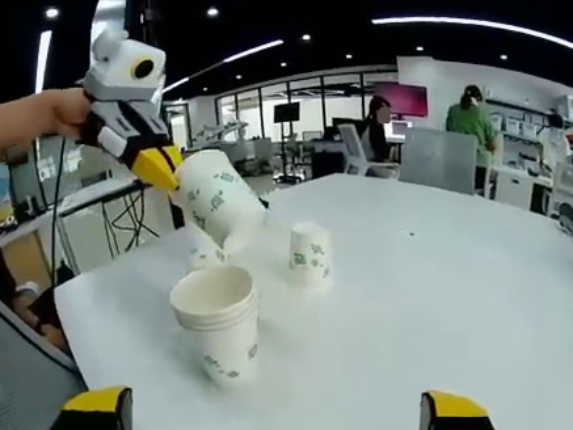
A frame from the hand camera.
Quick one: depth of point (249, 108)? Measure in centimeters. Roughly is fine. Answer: 572 cm
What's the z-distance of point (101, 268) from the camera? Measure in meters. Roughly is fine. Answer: 0.50 m
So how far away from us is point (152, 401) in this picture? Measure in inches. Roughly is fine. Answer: 8 in
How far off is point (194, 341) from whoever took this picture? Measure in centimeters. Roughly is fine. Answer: 21 cm
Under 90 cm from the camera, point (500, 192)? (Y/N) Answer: N
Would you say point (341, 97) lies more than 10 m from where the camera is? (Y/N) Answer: N
